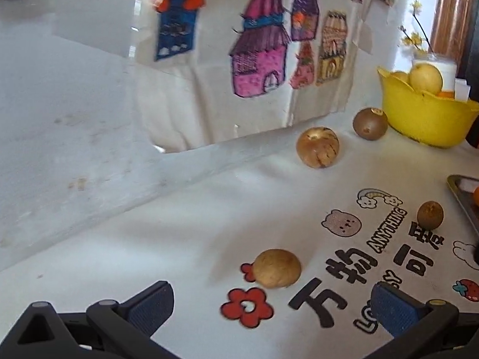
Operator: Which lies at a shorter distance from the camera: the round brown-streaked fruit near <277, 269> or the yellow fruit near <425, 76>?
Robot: The round brown-streaked fruit is nearer the lens.
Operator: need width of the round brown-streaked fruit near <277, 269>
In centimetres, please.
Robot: Looks like 3.0 cm.
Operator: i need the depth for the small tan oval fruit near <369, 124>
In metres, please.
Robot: About 0.440 m from the camera.
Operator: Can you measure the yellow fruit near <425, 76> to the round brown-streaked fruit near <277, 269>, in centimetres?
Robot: My estimate is 39.0 cm.
